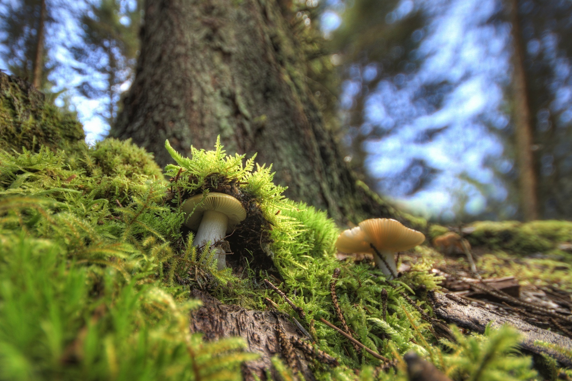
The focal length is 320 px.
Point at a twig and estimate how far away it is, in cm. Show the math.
Pixel: (356, 341)
Edge pixels: (320, 318), (389, 361)
Span in pixels = √((389 - 320)² + (361 - 318)²) = 81 px
Actual span ≈ 4.4 cm
Depth = focal length · actual span / span in pixels = 320 · 4.4 / 81 = 17.4 cm
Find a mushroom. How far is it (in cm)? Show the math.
Pixel: (379, 242)
Edge pixels: (336, 240), (421, 243)
Span in pixels = √((421 - 336)² + (243 - 240)²) = 85 px
Actual span ≈ 6.6 cm
Depth = focal length · actual span / span in pixels = 320 · 6.6 / 85 = 24.8 cm
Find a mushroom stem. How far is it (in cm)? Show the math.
Pixel: (213, 234)
Edge pixels: (210, 210), (218, 269)
Span in pixels = √((218 - 210)² + (269 - 210)²) = 60 px
Actual span ≈ 4.1 cm
Depth = focal length · actual span / span in pixels = 320 · 4.1 / 60 = 21.9 cm
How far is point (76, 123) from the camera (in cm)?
26.8
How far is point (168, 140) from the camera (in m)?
0.34
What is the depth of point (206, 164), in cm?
20.7
